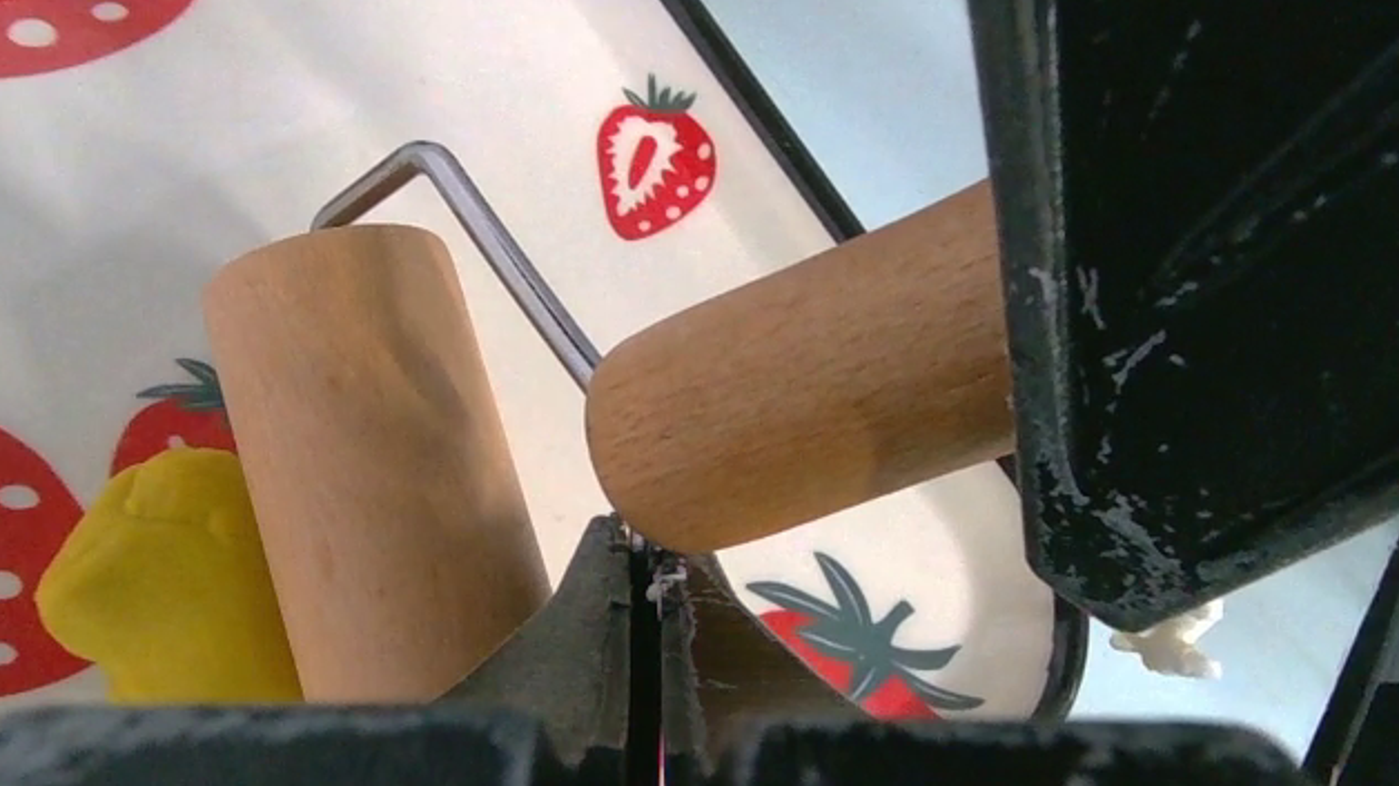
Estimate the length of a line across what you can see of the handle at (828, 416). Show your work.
Real size: about 2.6 cm
Endpoints: (770, 277), (863, 499)
Size in pixels = sqrt((863 - 770)^2 + (499 - 277)^2) = 241 px
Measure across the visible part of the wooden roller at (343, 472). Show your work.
Real size: about 3.7 cm
Endpoints: (252, 497), (502, 430)
Size in pixels = sqrt((502 - 252)^2 + (497 - 430)^2) = 259 px
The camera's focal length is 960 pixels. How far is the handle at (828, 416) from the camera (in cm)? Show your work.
Depth = focal length * real size / size in pixels = 960 * 2.6 / 241 = 10.4 cm
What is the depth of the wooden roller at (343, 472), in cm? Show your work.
Depth = focal length * real size / size in pixels = 960 * 3.7 / 259 = 13.7 cm
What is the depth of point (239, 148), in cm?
19.4
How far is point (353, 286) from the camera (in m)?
0.138
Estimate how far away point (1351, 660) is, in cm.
28.3
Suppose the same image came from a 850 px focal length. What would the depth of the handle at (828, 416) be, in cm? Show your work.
Depth = focal length * real size / size in pixels = 850 * 2.6 / 241 = 9.2 cm
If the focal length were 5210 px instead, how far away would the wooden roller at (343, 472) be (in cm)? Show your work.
Depth = focal length * real size / size in pixels = 5210 * 3.7 / 259 = 74.4 cm
